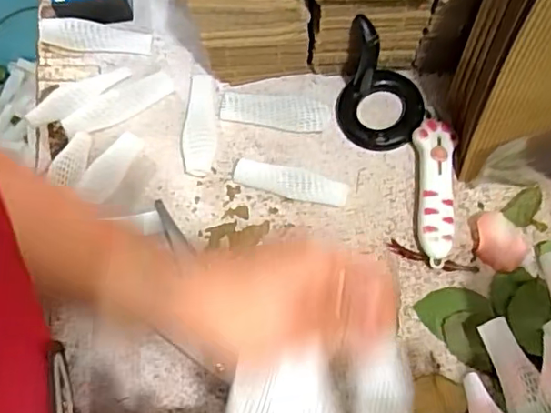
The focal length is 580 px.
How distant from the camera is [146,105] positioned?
480mm

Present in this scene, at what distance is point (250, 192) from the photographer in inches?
17.73

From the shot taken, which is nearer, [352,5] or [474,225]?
[352,5]

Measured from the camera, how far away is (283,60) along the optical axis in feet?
1.53

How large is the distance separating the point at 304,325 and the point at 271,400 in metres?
0.04

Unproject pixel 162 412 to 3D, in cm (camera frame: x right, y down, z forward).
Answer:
(-7.9, 14.4, 40.1)

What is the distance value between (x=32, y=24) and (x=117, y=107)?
94.1 centimetres

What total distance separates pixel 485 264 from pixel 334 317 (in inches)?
8.00

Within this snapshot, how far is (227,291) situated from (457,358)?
0.22m

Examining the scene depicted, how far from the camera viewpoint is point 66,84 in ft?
1.58

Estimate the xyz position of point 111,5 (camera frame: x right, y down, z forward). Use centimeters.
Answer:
(-13.6, -16.7, 48.2)

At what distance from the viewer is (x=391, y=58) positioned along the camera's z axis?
455 millimetres

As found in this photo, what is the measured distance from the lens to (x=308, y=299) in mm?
273

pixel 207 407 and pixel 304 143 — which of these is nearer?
pixel 207 407

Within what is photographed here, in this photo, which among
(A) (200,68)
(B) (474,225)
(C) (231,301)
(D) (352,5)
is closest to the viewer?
(C) (231,301)

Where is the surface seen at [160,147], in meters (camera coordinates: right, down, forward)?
(-0.093, -0.047, 0.466)

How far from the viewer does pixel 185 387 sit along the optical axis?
16.08 inches

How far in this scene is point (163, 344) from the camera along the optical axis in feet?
1.37

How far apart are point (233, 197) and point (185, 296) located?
19.6 cm

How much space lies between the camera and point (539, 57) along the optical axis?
0.35m

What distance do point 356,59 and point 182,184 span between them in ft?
0.56

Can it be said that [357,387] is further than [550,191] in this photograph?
No

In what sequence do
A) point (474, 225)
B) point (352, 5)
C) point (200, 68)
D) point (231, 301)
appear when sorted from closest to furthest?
point (231, 301) < point (352, 5) < point (474, 225) < point (200, 68)
